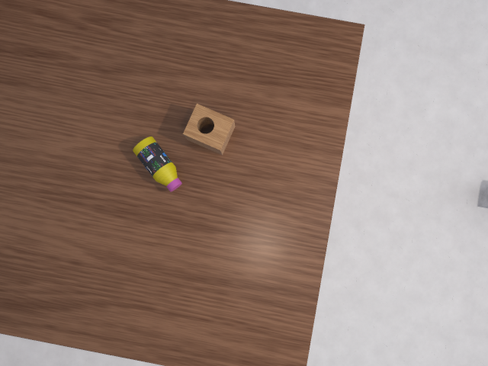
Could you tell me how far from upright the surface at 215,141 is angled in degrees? 90 deg
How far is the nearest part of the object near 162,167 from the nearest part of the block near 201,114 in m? 0.053 m
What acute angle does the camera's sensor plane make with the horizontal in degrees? 4 deg
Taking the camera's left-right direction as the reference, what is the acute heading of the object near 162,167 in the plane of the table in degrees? 52 deg
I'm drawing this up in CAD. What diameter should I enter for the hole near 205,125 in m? 0.034 m
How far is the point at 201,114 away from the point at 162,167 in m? 0.132 m
